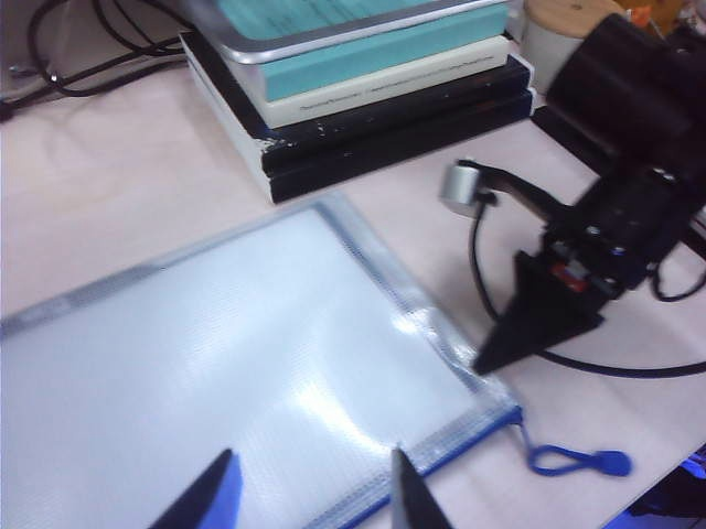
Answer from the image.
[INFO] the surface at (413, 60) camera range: 45 cm
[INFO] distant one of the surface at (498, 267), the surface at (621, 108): The surface at (498, 267)
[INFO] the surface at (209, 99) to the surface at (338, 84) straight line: 15 cm
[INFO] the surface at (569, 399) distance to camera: 33 cm
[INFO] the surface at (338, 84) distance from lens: 42 cm
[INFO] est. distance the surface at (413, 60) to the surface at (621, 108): 24 cm
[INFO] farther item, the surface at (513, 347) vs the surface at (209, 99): The surface at (209, 99)
